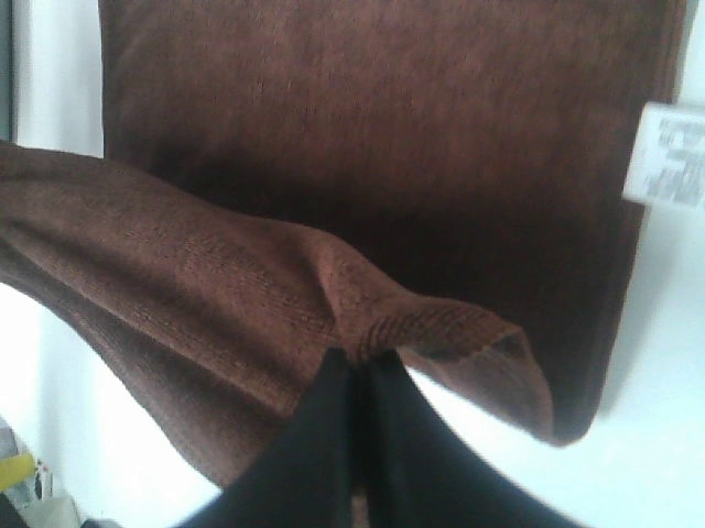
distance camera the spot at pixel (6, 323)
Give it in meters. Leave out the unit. 0.543
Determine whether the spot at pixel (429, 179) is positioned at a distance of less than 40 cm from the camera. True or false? true
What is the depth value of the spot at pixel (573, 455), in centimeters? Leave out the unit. 19.4
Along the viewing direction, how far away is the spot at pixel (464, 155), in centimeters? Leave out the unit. 19.8
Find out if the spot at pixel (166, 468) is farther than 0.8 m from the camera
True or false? false
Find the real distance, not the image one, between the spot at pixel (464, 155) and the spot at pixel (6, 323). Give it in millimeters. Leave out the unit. 524
